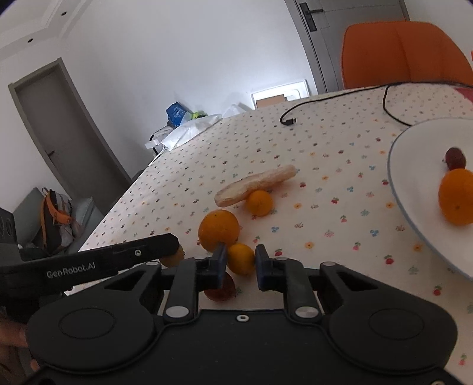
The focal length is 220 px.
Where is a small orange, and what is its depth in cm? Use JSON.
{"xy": [258, 202], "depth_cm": 20.8}
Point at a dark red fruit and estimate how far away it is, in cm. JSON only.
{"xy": [227, 294], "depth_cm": 15.2}
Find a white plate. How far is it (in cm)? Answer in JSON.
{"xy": [416, 167], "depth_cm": 14.7}
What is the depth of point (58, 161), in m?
1.803
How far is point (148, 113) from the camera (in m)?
2.066
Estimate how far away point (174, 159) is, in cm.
45.9
